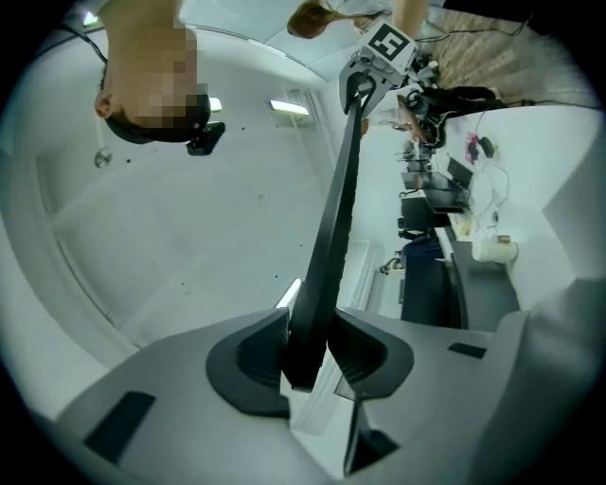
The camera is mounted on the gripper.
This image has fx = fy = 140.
Of the surface at [201, 254] and the surface at [424, 239], the shallower in depth is the surface at [424, 239].
Looking through the camera, the surface at [293, 215] is about 3.52 m away.
In this image, the depth of the surface at [395, 198] is roughly 3.64 m.
Between the surface at [388, 283] and the surface at [183, 291], the one more in the foreground is the surface at [183, 291].
Going straight from the surface at [183, 291] to the surface at [424, 239] covers 3.24 m.
